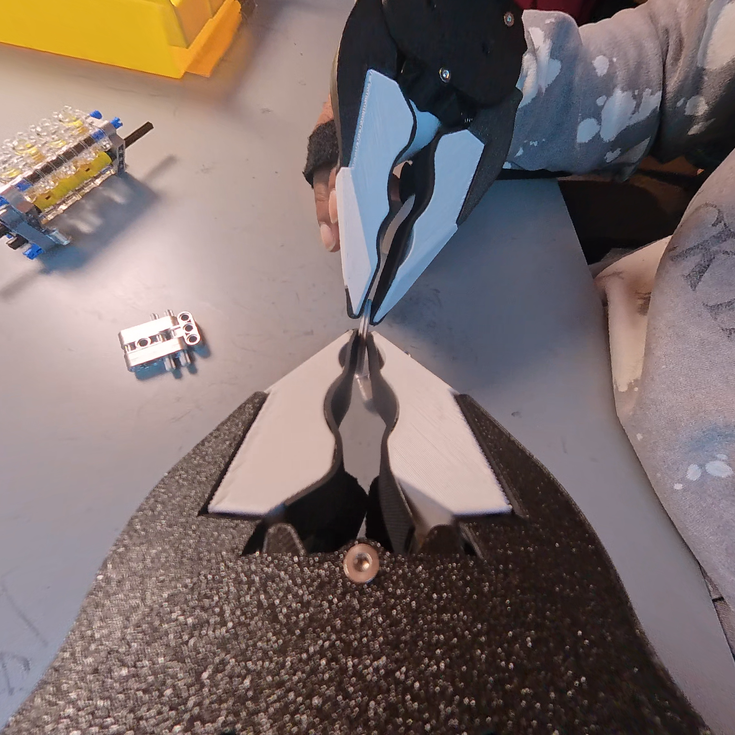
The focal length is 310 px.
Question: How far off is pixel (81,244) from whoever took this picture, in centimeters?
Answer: 20.1 cm.

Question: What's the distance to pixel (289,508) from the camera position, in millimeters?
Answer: 64 mm.

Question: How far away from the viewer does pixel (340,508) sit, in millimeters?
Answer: 156 mm.

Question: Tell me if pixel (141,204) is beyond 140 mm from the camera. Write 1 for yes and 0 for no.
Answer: 1

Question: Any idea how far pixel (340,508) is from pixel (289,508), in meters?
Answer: 0.101 m.

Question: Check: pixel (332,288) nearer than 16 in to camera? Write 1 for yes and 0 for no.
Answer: 1

